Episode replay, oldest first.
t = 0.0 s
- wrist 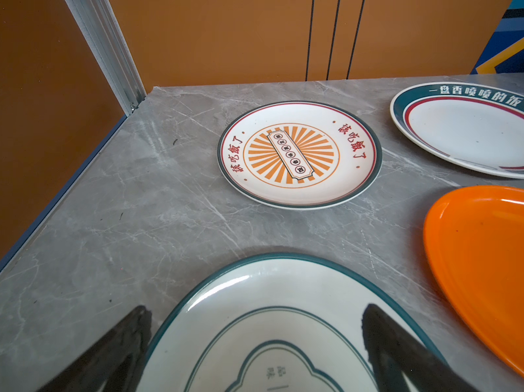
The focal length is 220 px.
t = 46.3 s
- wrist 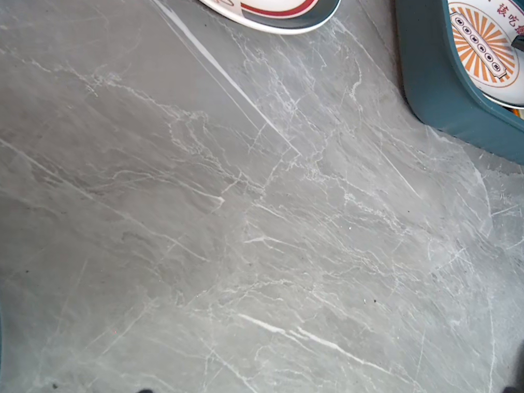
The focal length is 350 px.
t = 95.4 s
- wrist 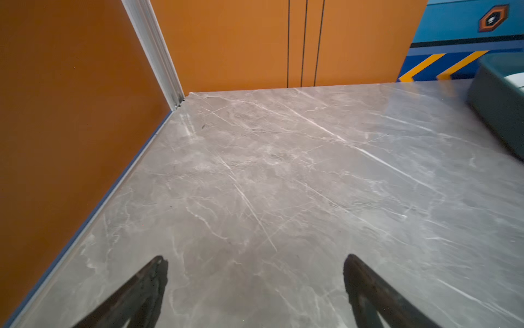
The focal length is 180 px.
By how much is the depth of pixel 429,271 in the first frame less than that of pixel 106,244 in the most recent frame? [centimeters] 7.8 cm.
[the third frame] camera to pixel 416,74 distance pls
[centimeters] 45.8 cm.
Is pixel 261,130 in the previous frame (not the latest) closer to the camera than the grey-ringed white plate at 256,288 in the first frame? No.
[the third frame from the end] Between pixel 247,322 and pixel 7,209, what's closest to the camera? Pixel 247,322.
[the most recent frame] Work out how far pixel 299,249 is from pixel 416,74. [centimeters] 52.2 cm.
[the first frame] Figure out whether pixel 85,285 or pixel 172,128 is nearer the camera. Pixel 85,285.
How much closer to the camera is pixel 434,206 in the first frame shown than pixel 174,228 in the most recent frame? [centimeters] 6.6 cm.
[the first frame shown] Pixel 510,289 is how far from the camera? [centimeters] 16.2 cm.
